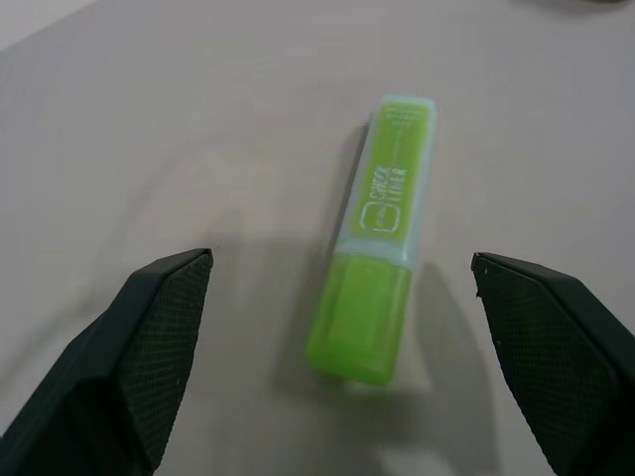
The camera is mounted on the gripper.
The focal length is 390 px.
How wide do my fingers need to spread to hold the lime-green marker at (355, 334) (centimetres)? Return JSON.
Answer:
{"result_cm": 2}
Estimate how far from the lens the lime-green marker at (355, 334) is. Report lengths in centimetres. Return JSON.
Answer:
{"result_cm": 9}
